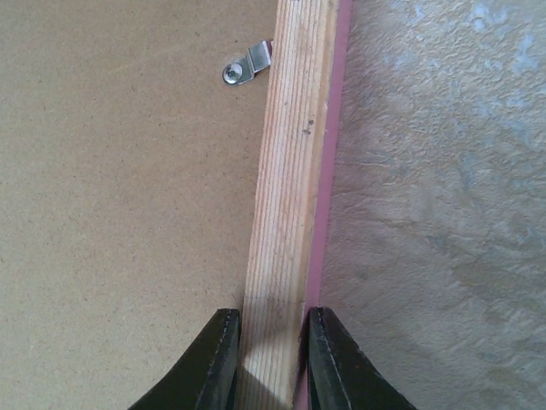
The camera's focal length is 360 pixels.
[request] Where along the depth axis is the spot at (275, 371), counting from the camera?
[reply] About 3.2 in
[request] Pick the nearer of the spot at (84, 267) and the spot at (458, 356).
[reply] The spot at (458, 356)
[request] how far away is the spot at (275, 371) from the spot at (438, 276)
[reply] About 1.9 in
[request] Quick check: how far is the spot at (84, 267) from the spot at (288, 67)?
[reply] About 4.0 in
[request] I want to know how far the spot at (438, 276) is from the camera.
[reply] About 3.6 in
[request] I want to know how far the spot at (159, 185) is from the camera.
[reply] About 4.7 in
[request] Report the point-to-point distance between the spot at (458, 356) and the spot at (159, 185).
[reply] About 4.0 in
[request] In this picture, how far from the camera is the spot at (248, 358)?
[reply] About 3.3 in
